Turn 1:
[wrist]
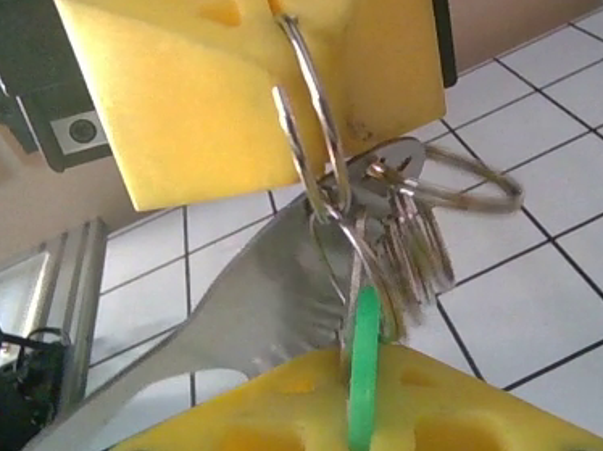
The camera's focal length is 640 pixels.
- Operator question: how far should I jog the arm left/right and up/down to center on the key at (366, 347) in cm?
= 0.1 to the right and 1.8 up
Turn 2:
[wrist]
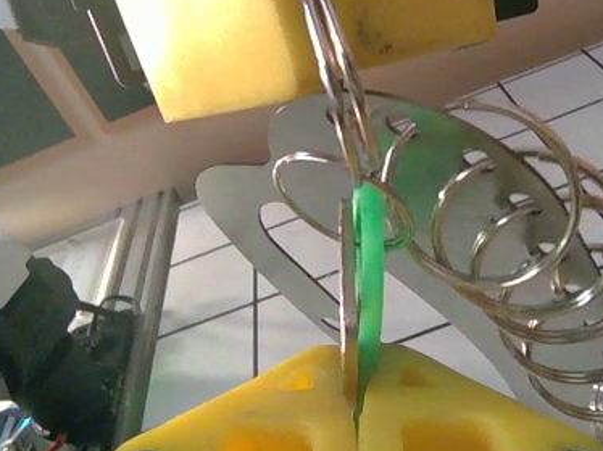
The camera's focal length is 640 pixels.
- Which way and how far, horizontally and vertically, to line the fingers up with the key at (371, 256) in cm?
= 0.1 to the right and 2.3 up
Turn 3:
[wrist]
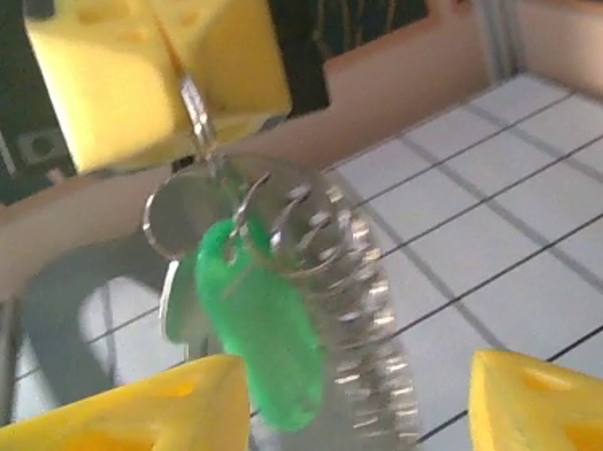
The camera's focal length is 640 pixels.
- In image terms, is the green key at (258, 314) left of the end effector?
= yes
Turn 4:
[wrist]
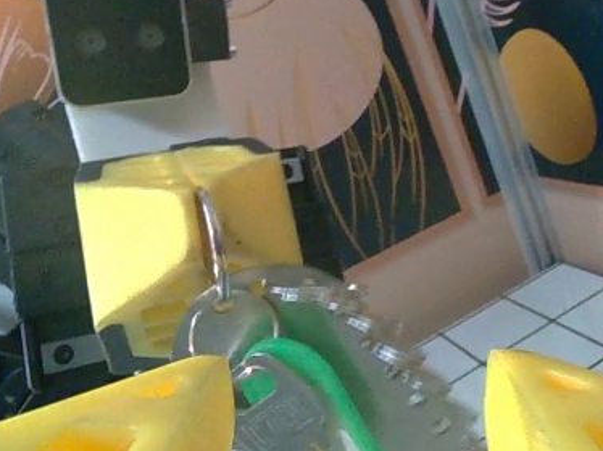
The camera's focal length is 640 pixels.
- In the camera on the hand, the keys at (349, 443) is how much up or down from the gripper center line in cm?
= 3.3 down
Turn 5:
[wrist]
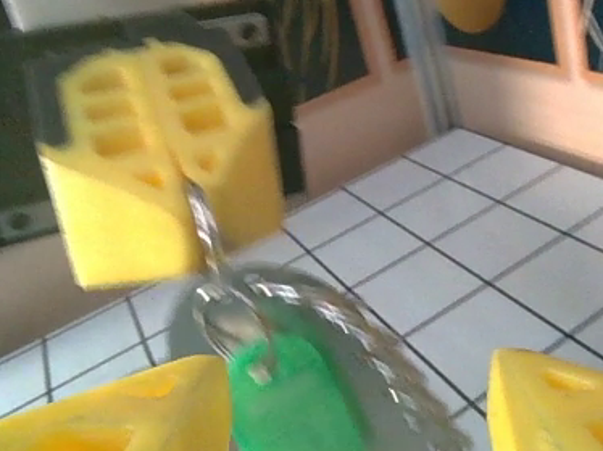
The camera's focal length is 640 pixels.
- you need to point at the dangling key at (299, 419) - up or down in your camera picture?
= down
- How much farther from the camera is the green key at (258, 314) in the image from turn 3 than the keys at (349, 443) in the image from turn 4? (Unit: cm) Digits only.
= 2.8
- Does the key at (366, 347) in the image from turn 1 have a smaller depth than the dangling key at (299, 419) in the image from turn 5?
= yes
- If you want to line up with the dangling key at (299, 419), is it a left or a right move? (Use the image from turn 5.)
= left
